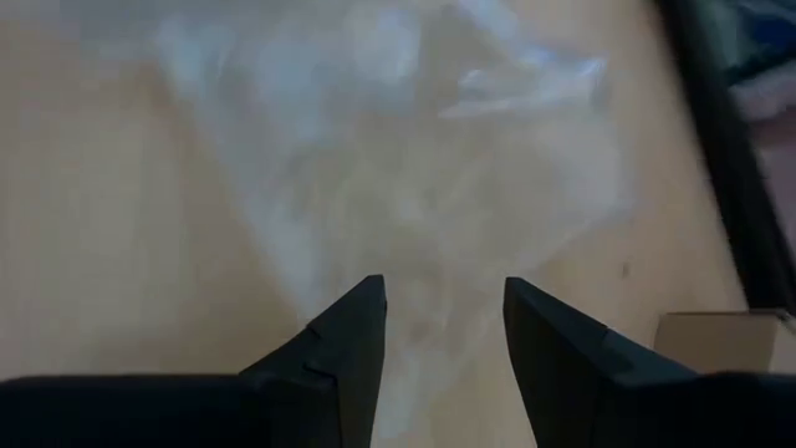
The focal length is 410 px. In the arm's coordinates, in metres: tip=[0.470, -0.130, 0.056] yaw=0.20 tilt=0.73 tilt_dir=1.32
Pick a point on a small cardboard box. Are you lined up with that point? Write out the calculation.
Small cardboard box: pixel (714, 341)
Spot straight below the gripper: (377, 308)
Offset right in the image ≈ 0.147 m
Offset up in the image ≈ -0.013 m
Image right, in the arm's axes = (cos(yaw), sin(yaw)) = (cos(0.20), sin(0.20)) = (0.980, 0.199)
Image up, in the arm's axes = (-sin(yaw), cos(yaw)) = (-0.199, 0.980)
Move = offset right · image right + offset up · image up = 0.147 · (0.980, 0.199) + (-0.013) · (-0.199, 0.980) = (0.147, 0.017) m
Target = tip + move = (0.470, -0.130) + (0.147, 0.017) = (0.617, -0.113) m
Length of the move = √(0.147² + 0.017²) = 0.148 m
Lined up (within 0.02 m)? 0.148 ≥ 0.02, so no
